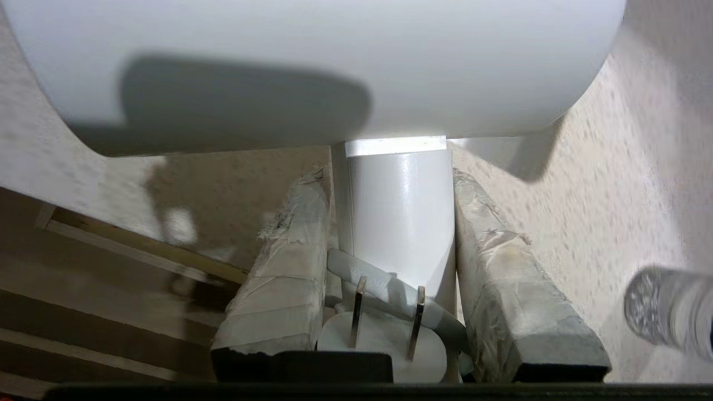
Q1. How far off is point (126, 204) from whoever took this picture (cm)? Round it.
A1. 20 cm

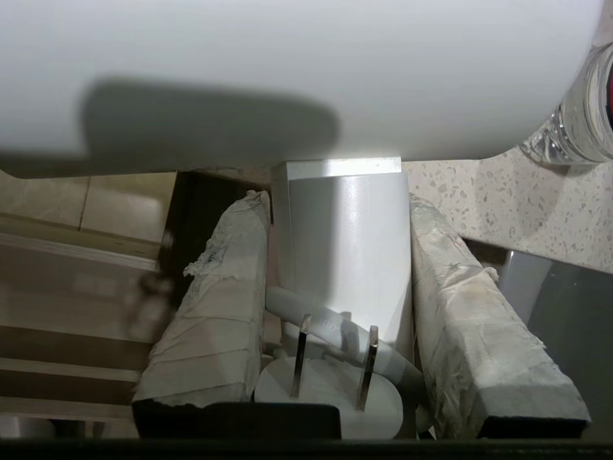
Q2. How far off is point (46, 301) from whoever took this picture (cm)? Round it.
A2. 68 cm

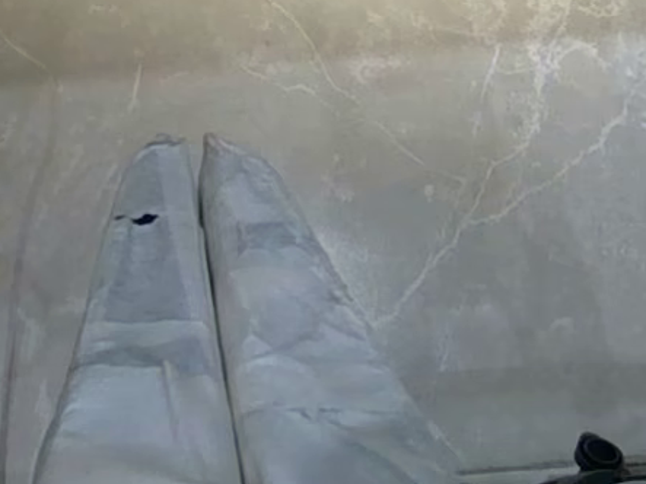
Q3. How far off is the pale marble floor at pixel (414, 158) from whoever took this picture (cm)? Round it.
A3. 74 cm

